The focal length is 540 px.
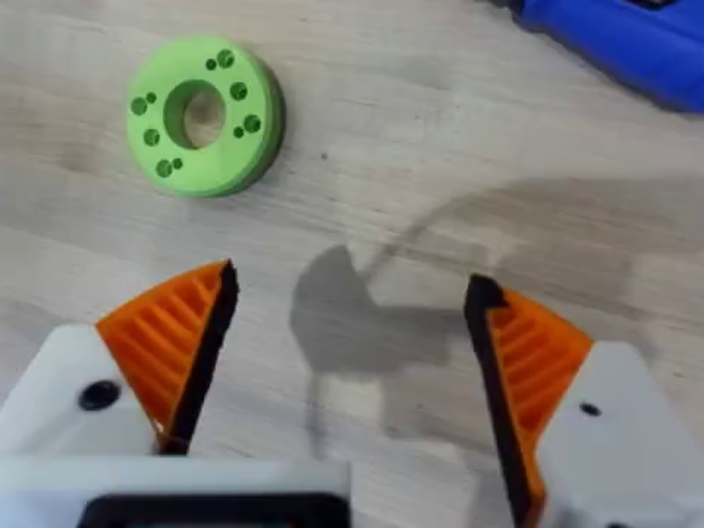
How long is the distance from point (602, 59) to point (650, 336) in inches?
5.27

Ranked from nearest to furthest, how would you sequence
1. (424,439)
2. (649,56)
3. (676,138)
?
(649,56)
(676,138)
(424,439)

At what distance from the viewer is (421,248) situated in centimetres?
28.7

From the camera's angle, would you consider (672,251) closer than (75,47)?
Yes

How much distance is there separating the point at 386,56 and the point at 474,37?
46mm

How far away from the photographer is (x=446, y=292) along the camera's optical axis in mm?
285

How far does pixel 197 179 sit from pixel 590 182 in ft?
0.669

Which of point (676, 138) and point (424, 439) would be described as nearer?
point (676, 138)

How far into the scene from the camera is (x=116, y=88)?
320 millimetres

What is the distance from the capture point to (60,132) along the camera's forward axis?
0.331 m

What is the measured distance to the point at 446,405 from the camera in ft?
0.950

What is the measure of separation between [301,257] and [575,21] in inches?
6.91

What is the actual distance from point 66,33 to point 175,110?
0.097m

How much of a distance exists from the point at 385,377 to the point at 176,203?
158 mm

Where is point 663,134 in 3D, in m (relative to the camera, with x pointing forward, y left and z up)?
(0.258, -0.149, 0.062)

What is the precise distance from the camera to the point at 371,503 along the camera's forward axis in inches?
11.90

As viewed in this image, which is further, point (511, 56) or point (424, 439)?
point (424, 439)

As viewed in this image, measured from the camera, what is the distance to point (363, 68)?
0.287 metres

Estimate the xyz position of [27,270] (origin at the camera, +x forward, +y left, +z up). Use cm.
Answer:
(34.3, 21.1, -0.4)

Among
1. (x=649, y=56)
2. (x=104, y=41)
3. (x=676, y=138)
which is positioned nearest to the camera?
(x=649, y=56)

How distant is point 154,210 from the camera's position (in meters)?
0.320

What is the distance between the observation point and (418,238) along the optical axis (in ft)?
0.940

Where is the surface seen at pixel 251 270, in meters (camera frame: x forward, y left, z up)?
(0.309, 0.058, -0.004)
